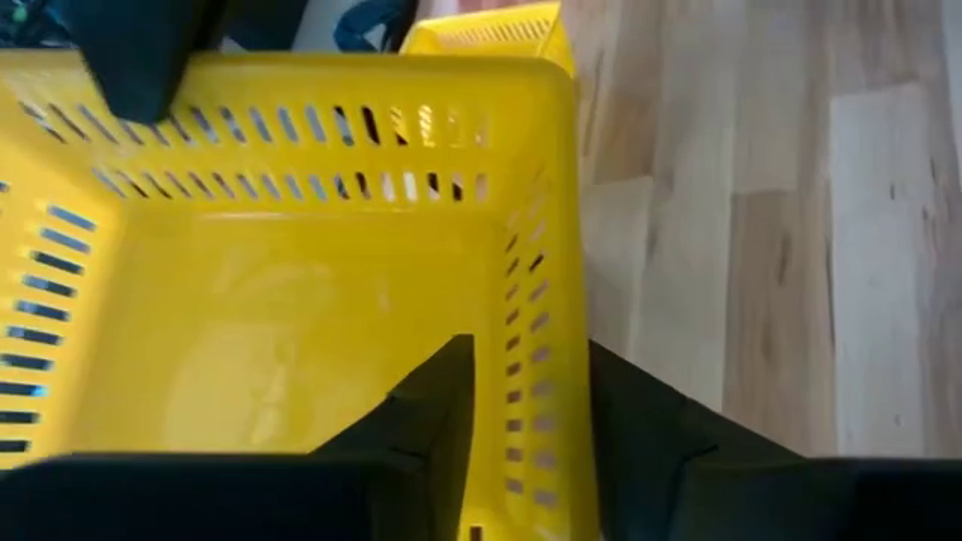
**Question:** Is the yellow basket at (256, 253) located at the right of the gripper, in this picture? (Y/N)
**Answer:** N

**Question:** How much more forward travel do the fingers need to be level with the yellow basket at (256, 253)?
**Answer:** 2.1 inches.

